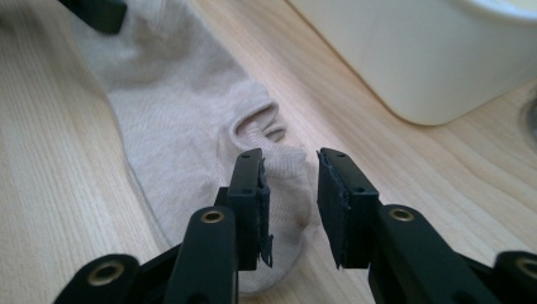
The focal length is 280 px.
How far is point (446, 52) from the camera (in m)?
0.12
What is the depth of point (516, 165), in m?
0.15
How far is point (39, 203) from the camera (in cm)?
13.8
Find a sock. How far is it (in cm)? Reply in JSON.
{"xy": [184, 127], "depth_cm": 15.0}
